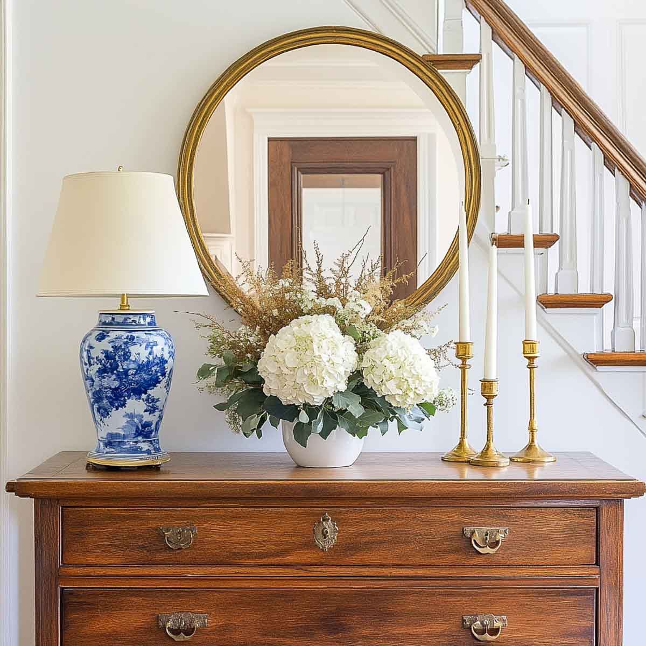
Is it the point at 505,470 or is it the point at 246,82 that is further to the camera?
the point at 246,82

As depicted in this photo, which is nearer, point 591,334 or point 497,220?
point 591,334

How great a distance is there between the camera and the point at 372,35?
1.97 meters

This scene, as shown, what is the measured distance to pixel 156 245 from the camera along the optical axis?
5.14 feet

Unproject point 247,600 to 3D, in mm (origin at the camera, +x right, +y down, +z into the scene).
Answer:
(-152, 557, 1545)

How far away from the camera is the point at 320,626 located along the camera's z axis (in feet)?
5.06

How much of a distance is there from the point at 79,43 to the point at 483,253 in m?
1.18

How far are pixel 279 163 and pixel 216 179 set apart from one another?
17cm

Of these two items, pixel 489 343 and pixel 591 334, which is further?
pixel 591 334

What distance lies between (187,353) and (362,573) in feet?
2.51

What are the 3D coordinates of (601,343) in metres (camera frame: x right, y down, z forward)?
(0.75, 0.06, 2.07)

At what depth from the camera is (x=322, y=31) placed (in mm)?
1970

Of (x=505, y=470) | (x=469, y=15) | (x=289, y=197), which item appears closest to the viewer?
(x=505, y=470)

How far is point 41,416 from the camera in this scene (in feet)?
6.56

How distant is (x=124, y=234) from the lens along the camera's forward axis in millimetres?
1546

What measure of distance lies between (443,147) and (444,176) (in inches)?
3.0

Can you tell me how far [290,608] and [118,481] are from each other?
1.41ft

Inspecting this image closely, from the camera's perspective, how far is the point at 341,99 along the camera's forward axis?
1.97m

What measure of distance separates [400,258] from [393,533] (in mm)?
720

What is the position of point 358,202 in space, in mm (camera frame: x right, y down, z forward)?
(89, -307, 1953)

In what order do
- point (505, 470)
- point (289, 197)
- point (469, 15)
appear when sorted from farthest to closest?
point (469, 15) > point (289, 197) > point (505, 470)

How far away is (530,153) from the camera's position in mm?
2938

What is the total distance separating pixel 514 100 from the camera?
204cm
